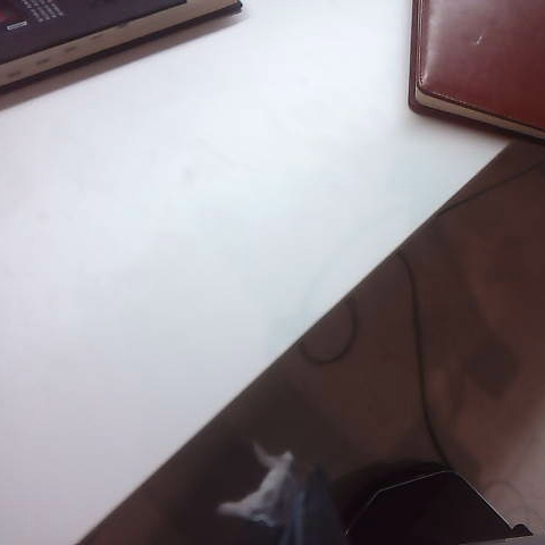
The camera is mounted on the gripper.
As seen from the camera, a string stretched from the red book at (494,63) to the gripper would run in which direction, left or right?
Answer:
Left.
Is the black book at (81,27) closer to the right or left edge of the photo?
Answer:
Left.
If the black book at (81,27) were nudged slightly leftward in the image, would it get farther sideways from the red book at (494,63)?
Answer:
Yes.
